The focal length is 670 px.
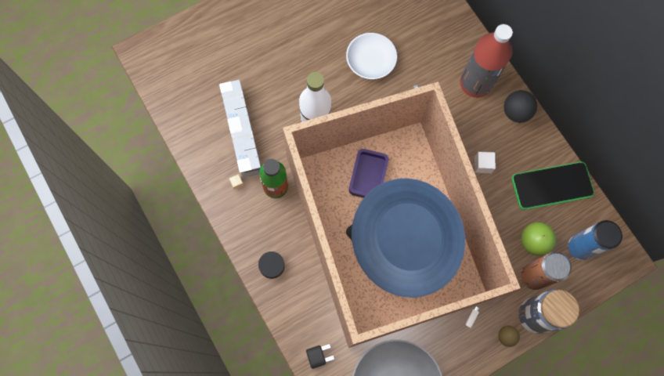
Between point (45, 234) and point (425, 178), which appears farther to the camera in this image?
point (45, 234)

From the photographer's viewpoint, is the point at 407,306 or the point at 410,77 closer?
the point at 407,306

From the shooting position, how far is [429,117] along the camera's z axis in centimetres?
131.6

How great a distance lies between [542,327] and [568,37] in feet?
1.99

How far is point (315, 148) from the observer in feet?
4.37

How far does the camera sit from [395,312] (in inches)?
50.56

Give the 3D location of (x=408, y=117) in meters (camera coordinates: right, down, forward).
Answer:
(0.153, -0.142, 1.332)

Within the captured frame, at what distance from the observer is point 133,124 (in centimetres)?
226.0

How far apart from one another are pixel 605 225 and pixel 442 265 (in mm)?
307

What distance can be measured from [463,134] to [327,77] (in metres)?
0.31

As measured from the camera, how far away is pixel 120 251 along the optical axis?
4.565ft

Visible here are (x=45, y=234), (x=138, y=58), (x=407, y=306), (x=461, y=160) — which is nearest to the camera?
(x=461, y=160)

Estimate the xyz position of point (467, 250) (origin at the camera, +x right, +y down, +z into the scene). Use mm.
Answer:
(269, 123, 1320)

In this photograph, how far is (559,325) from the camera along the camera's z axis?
3.767 feet

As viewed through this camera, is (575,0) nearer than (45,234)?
Yes

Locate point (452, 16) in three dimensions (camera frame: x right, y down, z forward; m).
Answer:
(0.265, -0.375, 1.462)

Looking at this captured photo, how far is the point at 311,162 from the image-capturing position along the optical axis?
136.1 cm

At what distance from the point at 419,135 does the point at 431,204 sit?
0.24 m

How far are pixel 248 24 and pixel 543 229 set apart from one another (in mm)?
747

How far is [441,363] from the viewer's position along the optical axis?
1263 millimetres

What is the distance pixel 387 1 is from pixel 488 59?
12.66 inches

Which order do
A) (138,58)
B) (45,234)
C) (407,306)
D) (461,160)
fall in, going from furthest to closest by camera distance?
(45,234) → (138,58) → (407,306) → (461,160)

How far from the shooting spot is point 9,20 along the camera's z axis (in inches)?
92.63
